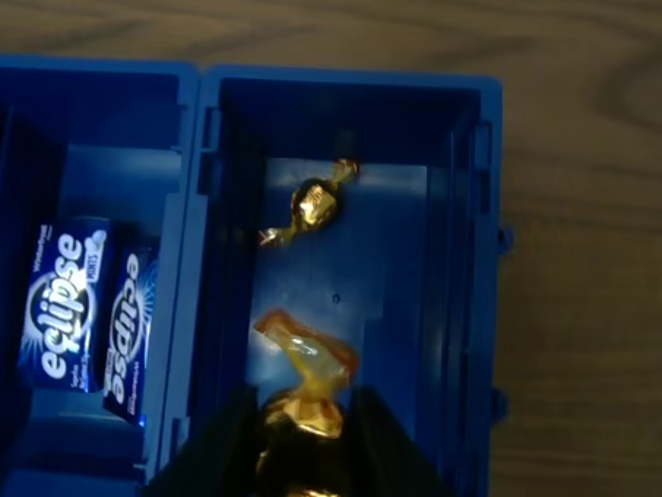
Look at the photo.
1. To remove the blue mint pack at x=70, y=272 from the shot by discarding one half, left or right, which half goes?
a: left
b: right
a
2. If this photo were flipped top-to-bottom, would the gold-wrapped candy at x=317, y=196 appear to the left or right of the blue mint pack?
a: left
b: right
b
